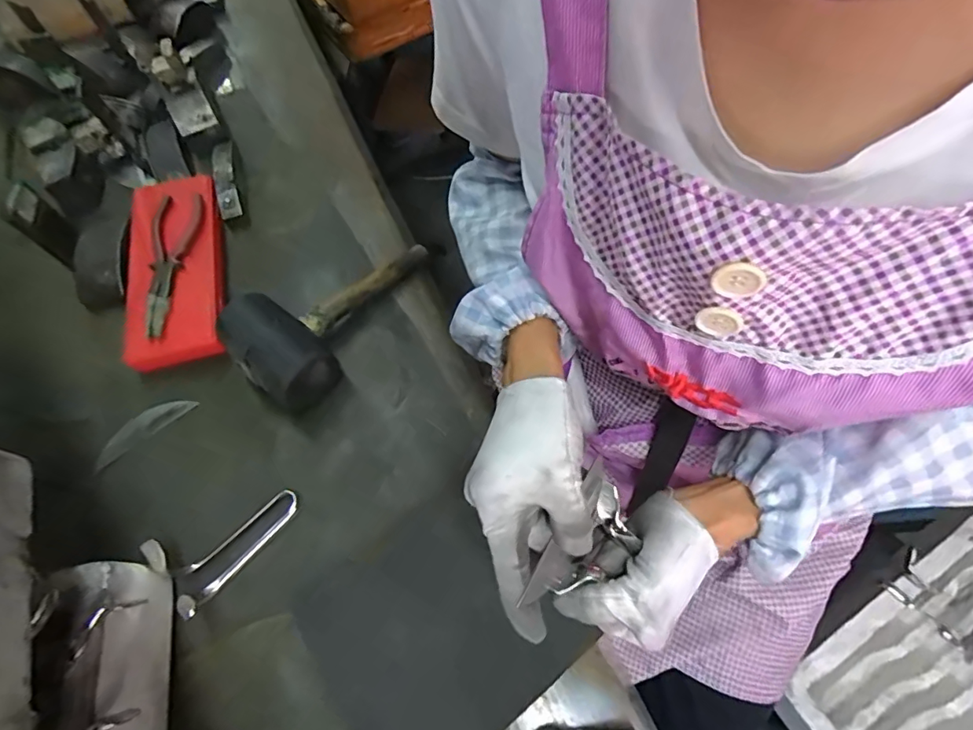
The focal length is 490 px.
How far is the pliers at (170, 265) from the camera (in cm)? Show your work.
Edge pixels: (198, 194), (147, 338)
True size parallel to the image plane ≈ 17.1 cm
Size in pixels = √((198 - 147)² + (338 - 194)²) = 153 px
Depth = focal length × true size / size in pixels = 490 × 17.1 / 153 = 54.8 cm
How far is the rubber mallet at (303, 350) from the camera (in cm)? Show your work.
Edge pixels: (219, 315), (433, 254)
True size parallel to the image plane ≈ 24.4 cm
Size in pixels = √((433 - 219)² + (315 - 254)²) = 223 px
Depth = focal length × true size / size in pixels = 490 × 24.4 / 223 = 53.6 cm
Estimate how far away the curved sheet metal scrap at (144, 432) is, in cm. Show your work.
Edge pixels: (94, 470), (196, 401)
True size parallel to the image plane ≈ 12.5 cm
Size in pixels = √((196 - 94)² + (470 - 401)²) = 123 px
Depth = focal length × true size / size in pixels = 490 × 12.5 / 123 = 49.8 cm
